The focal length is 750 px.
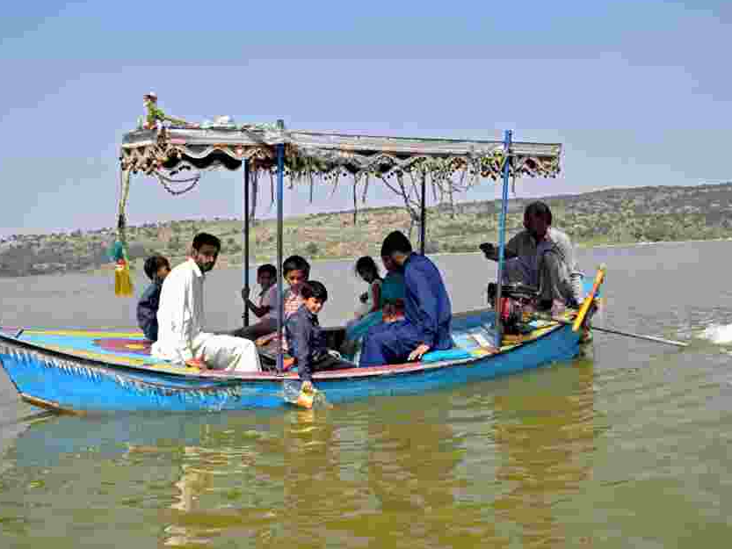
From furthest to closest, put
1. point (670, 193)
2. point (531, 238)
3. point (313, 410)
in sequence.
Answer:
point (670, 193), point (531, 238), point (313, 410)

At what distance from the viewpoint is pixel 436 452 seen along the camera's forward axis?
656 centimetres

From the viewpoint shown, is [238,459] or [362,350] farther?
[362,350]

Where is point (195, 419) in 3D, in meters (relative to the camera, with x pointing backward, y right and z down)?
(-7.71, -1.76, 1.49)

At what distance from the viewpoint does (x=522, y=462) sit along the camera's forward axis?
6.18 metres

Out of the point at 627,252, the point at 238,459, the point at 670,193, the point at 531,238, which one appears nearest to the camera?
the point at 238,459

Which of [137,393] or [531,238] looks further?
[531,238]

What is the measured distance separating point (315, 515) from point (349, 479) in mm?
738

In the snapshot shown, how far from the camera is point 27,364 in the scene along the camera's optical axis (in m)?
7.33

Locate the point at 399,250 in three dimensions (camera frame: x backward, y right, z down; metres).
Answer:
(-8.43, 0.38, -0.27)

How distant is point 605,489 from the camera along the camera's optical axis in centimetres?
550

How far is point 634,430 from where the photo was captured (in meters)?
6.97

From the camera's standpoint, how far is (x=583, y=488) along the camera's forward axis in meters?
5.54

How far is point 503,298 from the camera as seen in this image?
9.33 m

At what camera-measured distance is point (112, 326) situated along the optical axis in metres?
17.4

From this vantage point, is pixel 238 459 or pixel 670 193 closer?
pixel 238 459

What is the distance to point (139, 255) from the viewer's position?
4445 centimetres

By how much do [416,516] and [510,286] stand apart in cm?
484

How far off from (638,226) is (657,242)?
5.76 metres

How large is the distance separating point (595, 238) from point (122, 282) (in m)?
45.6

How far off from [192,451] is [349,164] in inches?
135

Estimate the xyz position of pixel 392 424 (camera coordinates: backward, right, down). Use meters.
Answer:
(-7.49, 0.26, 1.50)

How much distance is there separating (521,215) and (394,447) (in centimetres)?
4362
